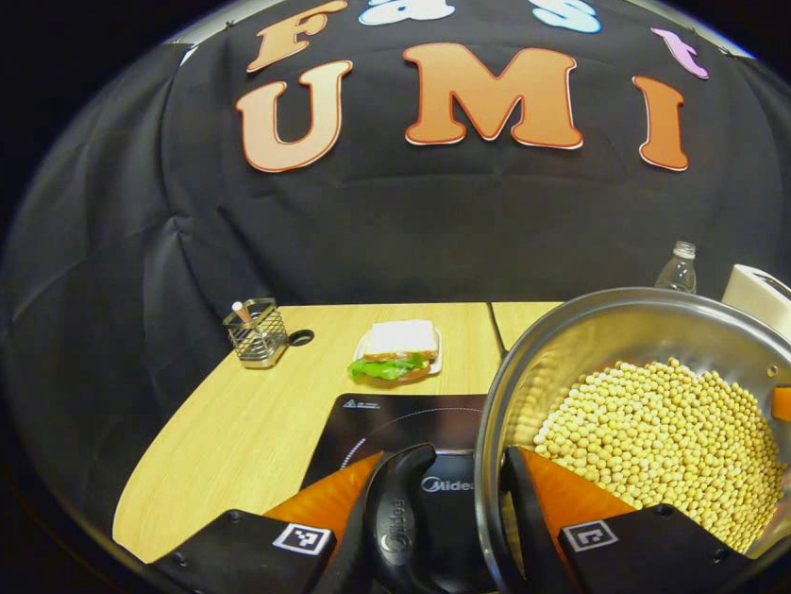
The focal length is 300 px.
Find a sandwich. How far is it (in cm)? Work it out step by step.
Position in the image: (401, 343)
Opposite edges: (363, 350), (438, 350)
Apparent size = 438 - 363 = 75 px
Actual size ~ 11.2 cm
Distance = focal length * actual size / apparent size = 300 * 11.2 / 75 = 44.8 cm
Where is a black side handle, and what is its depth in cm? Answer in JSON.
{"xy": [393, 527], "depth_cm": 7.5}
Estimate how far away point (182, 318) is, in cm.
61.9
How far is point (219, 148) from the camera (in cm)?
48.8
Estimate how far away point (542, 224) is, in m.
0.577
